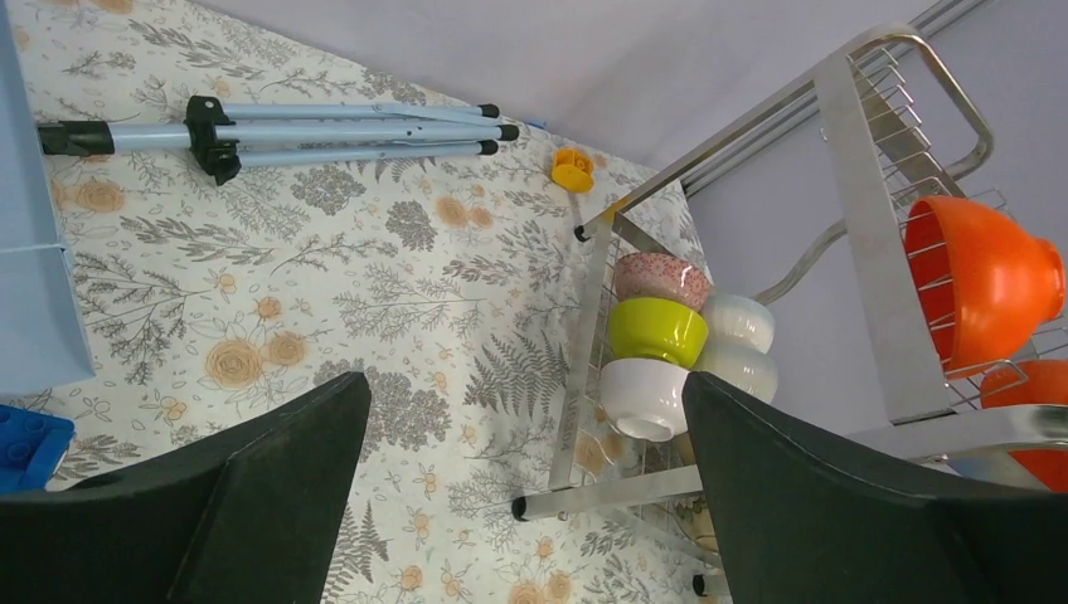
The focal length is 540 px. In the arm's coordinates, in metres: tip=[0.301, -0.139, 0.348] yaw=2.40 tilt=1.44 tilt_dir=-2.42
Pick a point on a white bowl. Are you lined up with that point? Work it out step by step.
White bowl: pixel (642, 383)
Going straight down, the gripper lands at: (248, 524)
Gap right in the picture ≈ 0.303 m
Gap up in the picture ≈ 0.146 m
Picture right, in the arm's axes = (cos(yaw), sin(yaw)) = (cos(2.40), sin(2.40)) = (-0.737, 0.675)
Picture up, in the arm's axes = (-sin(yaw), cos(yaw)) = (-0.675, -0.737)
Move = gap right * picture right + gap up * picture up = 0.303 * (-0.737, 0.675) + 0.146 * (-0.675, -0.737) = (-0.322, 0.097) m
Goal = tip + move = (0.301, -0.139) + (-0.322, 0.097) = (-0.021, -0.042) m
Distance to move = sqrt((-0.322)^2 + 0.097^2) = 0.336 m
Lined up (within 0.02 m)? 0.336 >= 0.02, so no
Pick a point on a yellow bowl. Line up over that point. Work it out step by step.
Yellow bowl: pixel (658, 330)
Going straight down, the gripper lands at: (248, 524)
Gap right in the picture ≈ 0.323 m
Gap up in the picture ≈ 0.208 m
Picture right, in the arm's axes = (cos(yaw), sin(yaw)) = (cos(2.40), sin(2.40)) = (-0.737, 0.675)
Picture up, in the arm's axes = (-sin(yaw), cos(yaw)) = (-0.675, -0.737)
Move = gap right * picture right + gap up * picture up = 0.323 * (-0.737, 0.675) + 0.208 * (-0.675, -0.737) = (-0.378, 0.065) m
Goal = tip + move = (0.301, -0.139) + (-0.378, 0.065) = (-0.077, -0.074) m
Distance to move = sqrt((-0.378)^2 + 0.065^2) = 0.384 m
Already lined up (within 0.02 m)? 0.384 >= 0.02, so no
